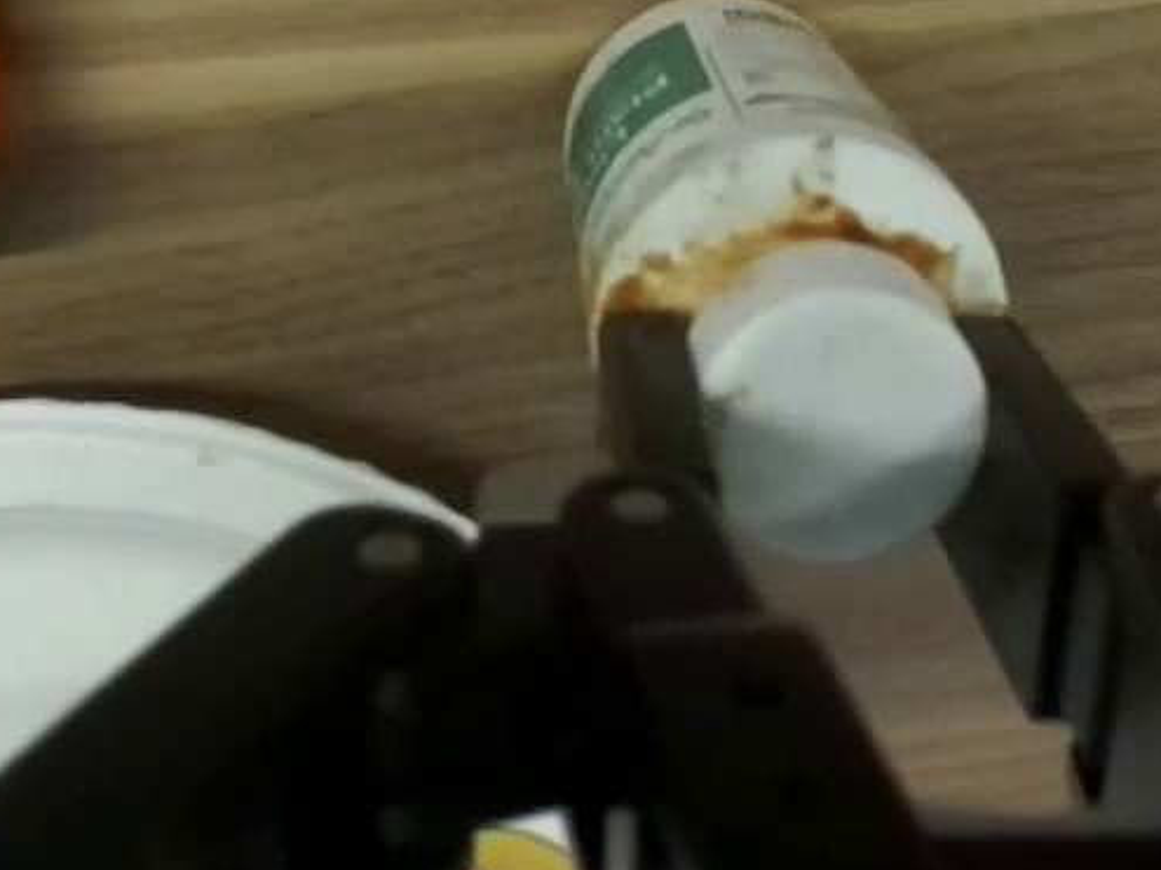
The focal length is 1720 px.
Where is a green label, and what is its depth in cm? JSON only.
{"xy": [648, 83], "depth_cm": 20.4}
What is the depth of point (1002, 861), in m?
0.093
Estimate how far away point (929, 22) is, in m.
0.241
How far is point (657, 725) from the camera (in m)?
0.094
